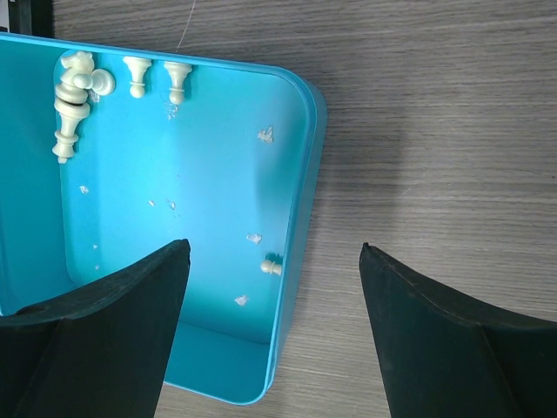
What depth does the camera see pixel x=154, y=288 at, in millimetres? About 108 mm.
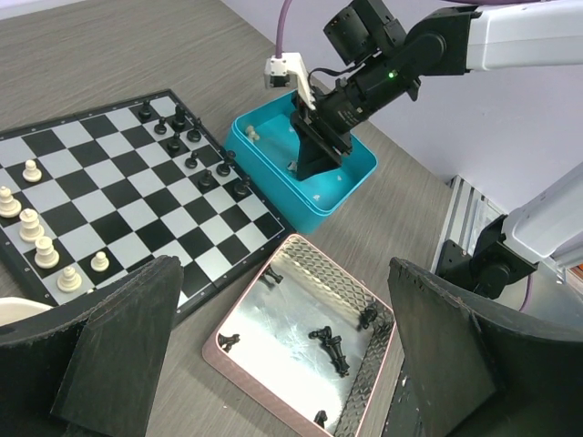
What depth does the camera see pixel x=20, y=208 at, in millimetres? About 345 mm.
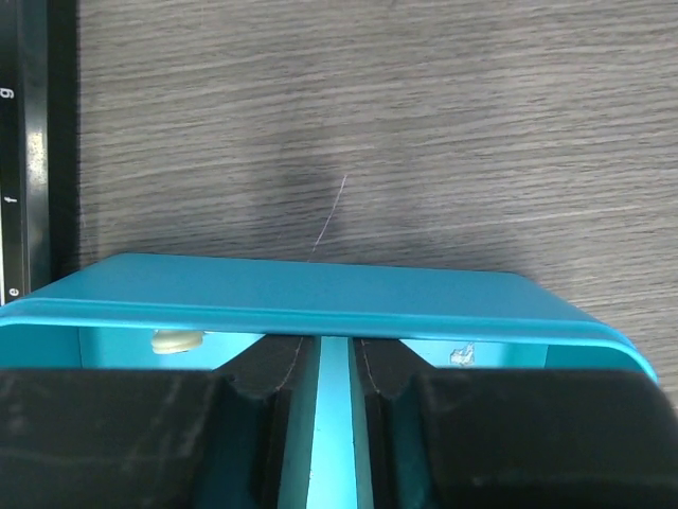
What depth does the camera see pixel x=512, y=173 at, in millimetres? About 152 mm.
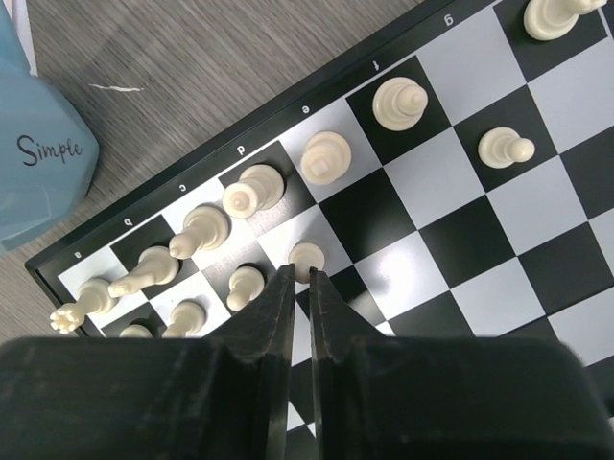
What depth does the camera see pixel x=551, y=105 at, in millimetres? About 145 mm.
